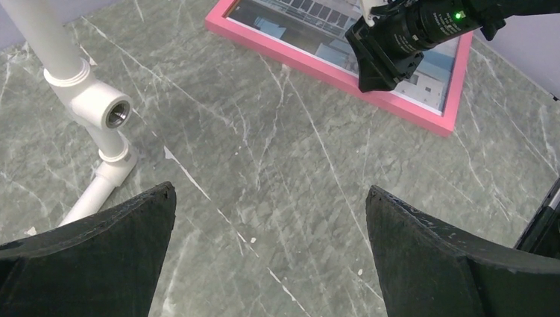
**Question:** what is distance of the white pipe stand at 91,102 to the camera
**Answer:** Its depth is about 27 centimetres.

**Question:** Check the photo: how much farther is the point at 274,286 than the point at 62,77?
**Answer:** Around 14 centimetres, I think.

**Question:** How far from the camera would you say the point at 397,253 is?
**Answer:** About 11 centimetres.

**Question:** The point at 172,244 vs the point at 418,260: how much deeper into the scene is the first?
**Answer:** That's about 30 centimetres.

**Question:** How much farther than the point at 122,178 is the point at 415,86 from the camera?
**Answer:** Roughly 14 centimetres farther from the camera.

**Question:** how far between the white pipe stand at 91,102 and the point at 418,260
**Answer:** Approximately 27 centimetres.

